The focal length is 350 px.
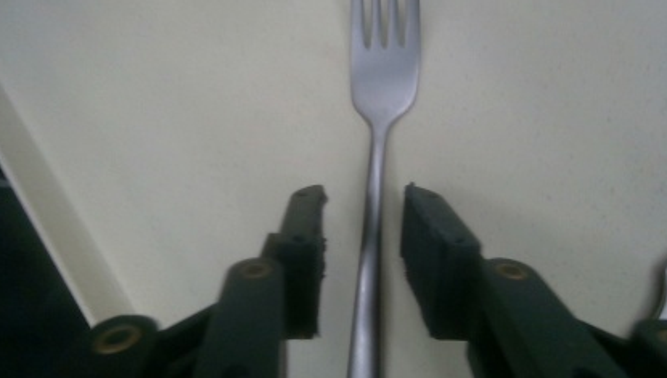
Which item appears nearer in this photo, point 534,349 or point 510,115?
point 534,349

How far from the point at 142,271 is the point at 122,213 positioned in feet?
0.083

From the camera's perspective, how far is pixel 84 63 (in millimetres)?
150

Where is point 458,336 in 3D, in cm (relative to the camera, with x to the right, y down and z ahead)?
(2.7, 3.2, 7.6)

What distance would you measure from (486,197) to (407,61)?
0.171 ft

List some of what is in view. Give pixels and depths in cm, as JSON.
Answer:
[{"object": "handle", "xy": [370, 238], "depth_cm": 11.9}]

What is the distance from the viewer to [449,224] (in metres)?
0.078

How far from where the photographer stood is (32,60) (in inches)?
6.16

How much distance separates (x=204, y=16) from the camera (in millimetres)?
138

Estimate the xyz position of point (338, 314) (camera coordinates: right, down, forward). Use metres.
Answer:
(0.002, 0.044, 0.121)

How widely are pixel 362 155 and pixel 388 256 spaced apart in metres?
0.036

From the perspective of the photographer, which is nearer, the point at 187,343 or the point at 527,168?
the point at 187,343

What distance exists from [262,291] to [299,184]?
6.7 centimetres

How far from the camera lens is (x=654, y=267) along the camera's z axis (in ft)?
0.324

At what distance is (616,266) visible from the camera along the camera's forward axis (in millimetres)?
102

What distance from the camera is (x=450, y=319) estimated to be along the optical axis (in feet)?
0.245

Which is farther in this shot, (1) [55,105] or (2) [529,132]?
(1) [55,105]

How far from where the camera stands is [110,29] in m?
0.148
